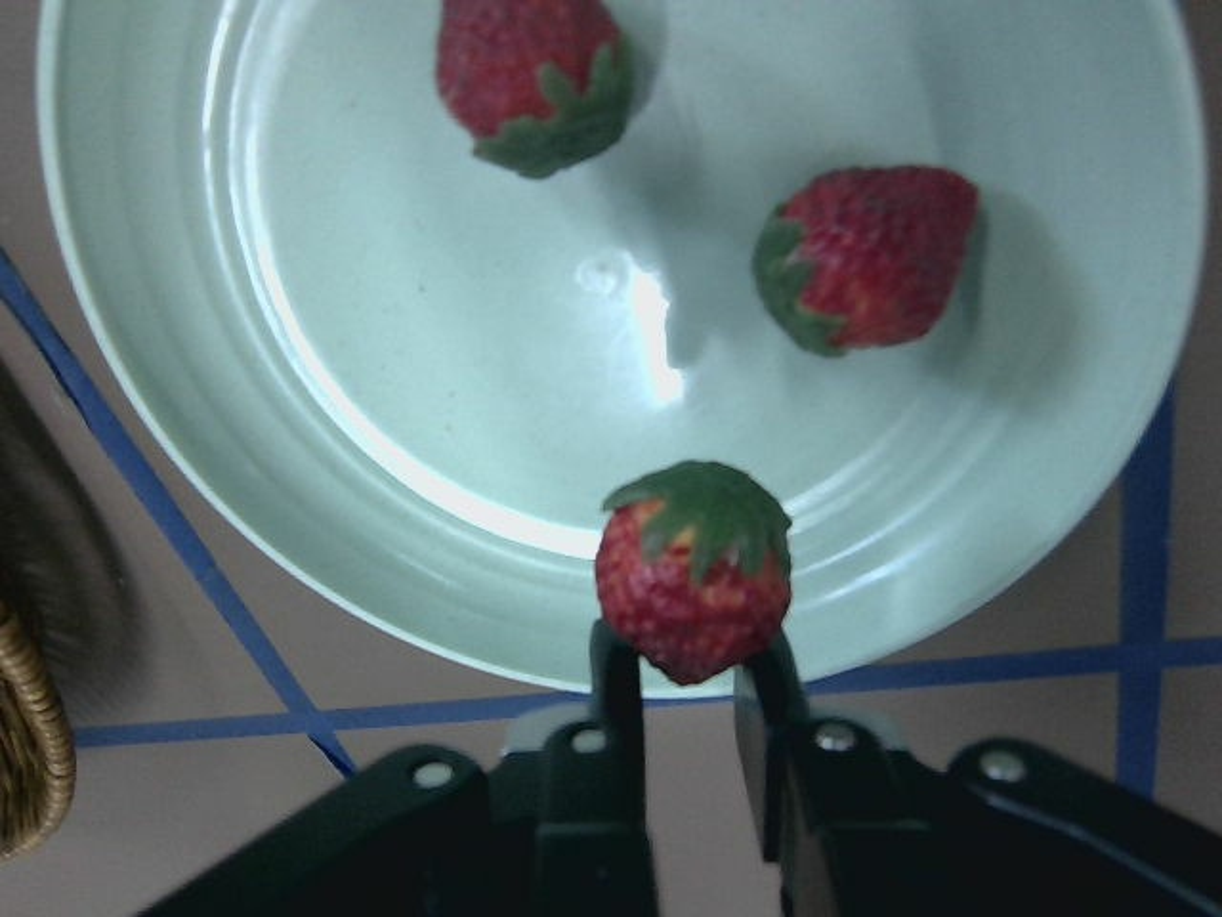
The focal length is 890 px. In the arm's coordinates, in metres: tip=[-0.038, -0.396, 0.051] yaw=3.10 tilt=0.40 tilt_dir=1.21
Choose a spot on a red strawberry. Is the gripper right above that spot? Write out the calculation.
Red strawberry: pixel (860, 256)
Where the gripper would land: (711, 491)
Gap right in the image ~ 0.023 m
Gap up in the image ~ 0.069 m
Image right, in the arm's axes = (cos(yaw), sin(yaw)) = (cos(3.10), sin(3.10)) = (-0.999, 0.042)
Image up, in the arm's axes = (-sin(yaw), cos(yaw)) = (-0.042, -0.999)
Move = gap right * image right + gap up * image up = 0.023 * (-0.999, 0.042) + 0.069 * (-0.042, -0.999) = (-0.026, -0.068) m
Goal = tip + move = (-0.038, -0.396) + (-0.026, -0.068) = (-0.064, -0.464) m
Length of the move = sqrt((-0.026)**2 + (-0.068)**2) = 0.073 m
Lined up (within 0.02 m)? 0.073 >= 0.02, so no
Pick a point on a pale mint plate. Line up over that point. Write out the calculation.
Pale mint plate: pixel (405, 352)
Where the gripper would land: (711, 491)
Gap right in the image ~ -0.066 m
Gap up in the image ~ 0.035 m
Image right, in the arm's axes = (cos(yaw), sin(yaw)) = (cos(3.10), sin(3.10)) = (-0.999, 0.042)
Image up, in the arm's axes = (-sin(yaw), cos(yaw)) = (-0.042, -0.999)
Move = gap right * image right + gap up * image up = -0.066 * (-0.999, 0.042) + 0.035 * (-0.042, -0.999) = (0.064, -0.038) m
Goal = tip + move = (-0.038, -0.396) + (0.064, -0.038) = (0.026, -0.434) m
Length of the move = sqrt(0.064**2 + (-0.038)**2) = 0.074 m
Already lined up (within 0.02 m)? 0.074 >= 0.02, so no
